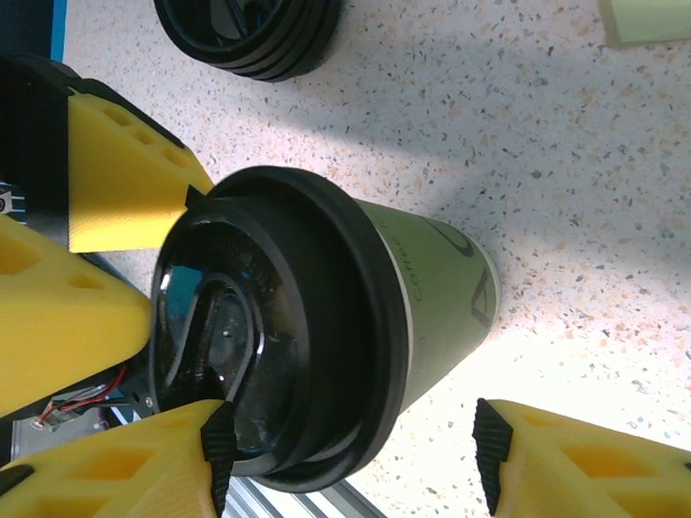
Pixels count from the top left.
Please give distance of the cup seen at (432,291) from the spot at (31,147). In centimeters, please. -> Around 13.9 cm.
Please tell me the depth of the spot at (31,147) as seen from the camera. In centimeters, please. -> 14.0 cm.
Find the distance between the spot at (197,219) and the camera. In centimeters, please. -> Approximately 10.7 cm.
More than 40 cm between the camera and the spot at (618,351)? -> no
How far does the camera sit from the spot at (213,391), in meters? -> 0.116 m, roughly.
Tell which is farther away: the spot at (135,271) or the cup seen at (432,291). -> That's the spot at (135,271).
